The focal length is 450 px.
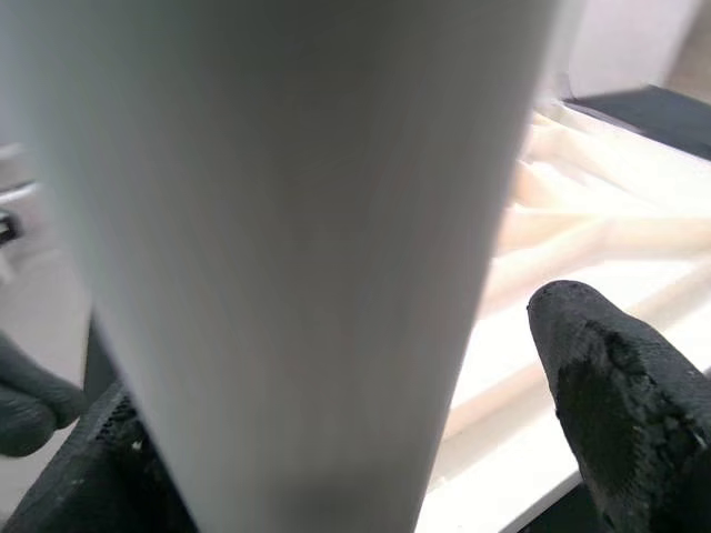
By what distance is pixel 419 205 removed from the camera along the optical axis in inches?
1.81

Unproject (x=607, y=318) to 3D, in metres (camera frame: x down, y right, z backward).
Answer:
(0.010, 0.042, -0.076)

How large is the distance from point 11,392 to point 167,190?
170 mm

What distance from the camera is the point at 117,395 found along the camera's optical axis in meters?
0.07

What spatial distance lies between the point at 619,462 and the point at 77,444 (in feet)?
0.25

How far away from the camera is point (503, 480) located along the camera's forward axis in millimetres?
216

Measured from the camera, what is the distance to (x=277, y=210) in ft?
0.15

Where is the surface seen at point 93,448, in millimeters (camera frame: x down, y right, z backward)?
(25, -35, -61)

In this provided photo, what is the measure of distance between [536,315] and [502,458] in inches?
6.30

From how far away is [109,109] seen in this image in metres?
0.04

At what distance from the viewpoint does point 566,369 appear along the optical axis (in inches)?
3.13

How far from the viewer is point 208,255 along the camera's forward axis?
0.156ft

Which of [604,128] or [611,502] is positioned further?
[604,128]

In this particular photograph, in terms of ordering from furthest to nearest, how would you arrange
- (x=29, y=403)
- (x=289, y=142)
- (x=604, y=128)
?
(x=604, y=128) → (x=29, y=403) → (x=289, y=142)

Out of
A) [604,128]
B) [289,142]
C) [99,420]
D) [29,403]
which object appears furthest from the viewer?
[604,128]

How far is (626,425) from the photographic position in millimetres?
63

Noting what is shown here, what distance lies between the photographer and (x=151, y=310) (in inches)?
2.04

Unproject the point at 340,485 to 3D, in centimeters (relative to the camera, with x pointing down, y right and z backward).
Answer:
(3.1, -0.2, -6.1)

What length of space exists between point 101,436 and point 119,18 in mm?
53

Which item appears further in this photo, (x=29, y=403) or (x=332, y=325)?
(x=29, y=403)

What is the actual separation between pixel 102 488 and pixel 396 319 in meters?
0.05

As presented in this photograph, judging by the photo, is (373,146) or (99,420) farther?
(99,420)

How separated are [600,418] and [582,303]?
0.02 metres
